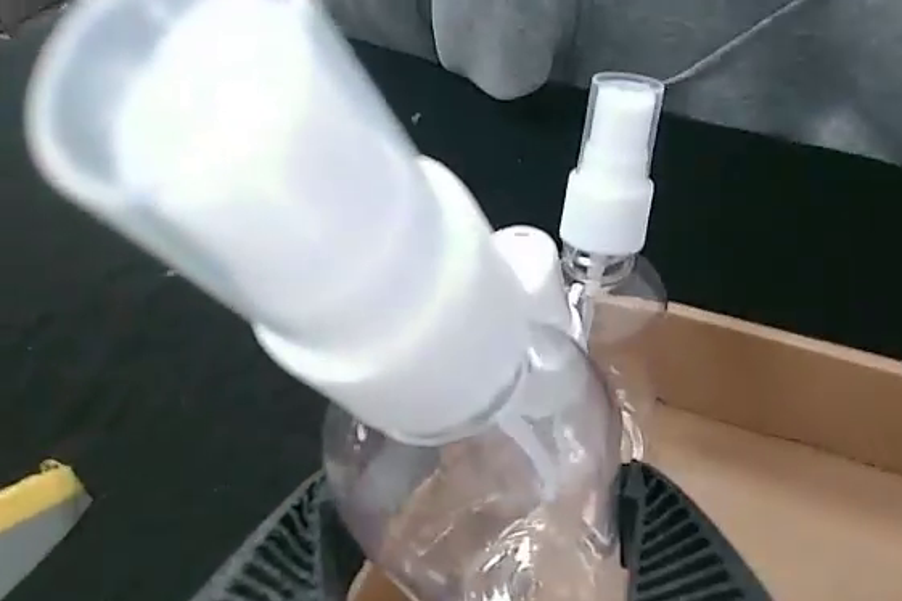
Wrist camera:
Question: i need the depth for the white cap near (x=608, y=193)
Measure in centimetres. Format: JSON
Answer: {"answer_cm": 19.3}

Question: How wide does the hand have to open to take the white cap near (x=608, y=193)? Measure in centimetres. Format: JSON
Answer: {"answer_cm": 1.9}

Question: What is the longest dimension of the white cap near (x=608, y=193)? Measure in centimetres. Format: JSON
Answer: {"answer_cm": 4.6}

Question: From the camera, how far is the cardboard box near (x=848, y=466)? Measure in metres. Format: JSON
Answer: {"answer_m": 0.267}

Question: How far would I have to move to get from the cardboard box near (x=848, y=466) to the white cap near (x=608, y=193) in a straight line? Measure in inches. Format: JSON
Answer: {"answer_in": 5.8}

